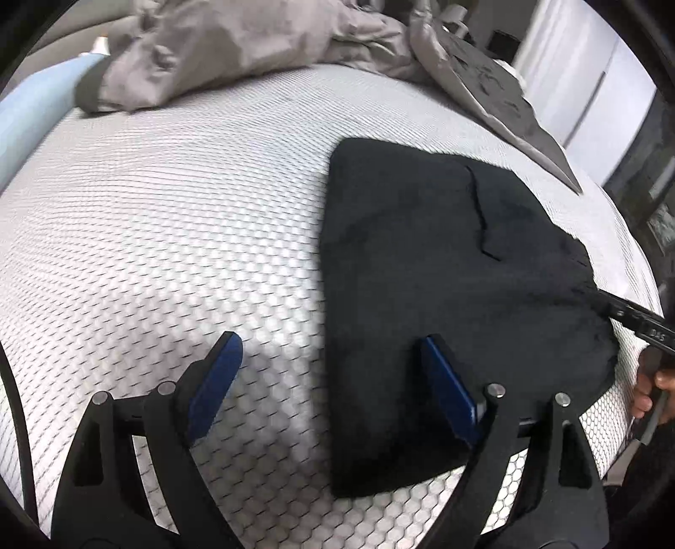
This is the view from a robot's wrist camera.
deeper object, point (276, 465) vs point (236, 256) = point (236, 256)
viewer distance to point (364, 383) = 113 millimeters
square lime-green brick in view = 0
